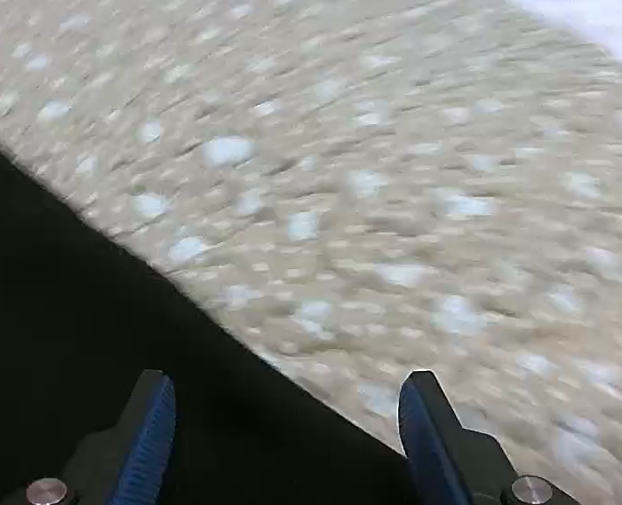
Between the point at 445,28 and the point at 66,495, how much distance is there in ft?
1.00

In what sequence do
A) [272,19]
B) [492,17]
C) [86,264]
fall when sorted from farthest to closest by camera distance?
1. [492,17]
2. [272,19]
3. [86,264]

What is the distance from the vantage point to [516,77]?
273mm

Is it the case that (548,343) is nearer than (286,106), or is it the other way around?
(548,343)

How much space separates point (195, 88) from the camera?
24.3 centimetres

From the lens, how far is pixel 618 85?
0.29 meters

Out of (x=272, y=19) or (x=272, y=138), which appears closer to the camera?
(x=272, y=138)

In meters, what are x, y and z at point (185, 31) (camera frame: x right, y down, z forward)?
(-0.068, -0.122, 0.280)

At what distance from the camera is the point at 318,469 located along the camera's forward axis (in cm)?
13.2

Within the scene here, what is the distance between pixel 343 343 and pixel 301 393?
0.03 metres

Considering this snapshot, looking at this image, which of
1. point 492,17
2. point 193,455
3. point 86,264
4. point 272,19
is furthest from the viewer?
point 492,17

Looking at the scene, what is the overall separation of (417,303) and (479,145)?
0.09 metres

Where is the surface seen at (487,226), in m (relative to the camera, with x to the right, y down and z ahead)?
(0.066, -0.009, 0.198)

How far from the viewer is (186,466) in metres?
0.13

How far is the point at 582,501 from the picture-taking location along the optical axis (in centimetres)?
14.0

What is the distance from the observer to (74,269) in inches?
6.42

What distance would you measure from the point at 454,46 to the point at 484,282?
0.16 metres

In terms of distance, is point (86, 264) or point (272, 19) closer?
point (86, 264)

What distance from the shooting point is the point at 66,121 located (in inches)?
9.12

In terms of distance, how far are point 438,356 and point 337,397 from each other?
35 mm

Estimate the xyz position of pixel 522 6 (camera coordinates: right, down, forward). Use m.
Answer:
(0.152, -0.173, 0.341)

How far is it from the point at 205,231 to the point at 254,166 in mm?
35

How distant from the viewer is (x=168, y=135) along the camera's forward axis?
8.76 inches
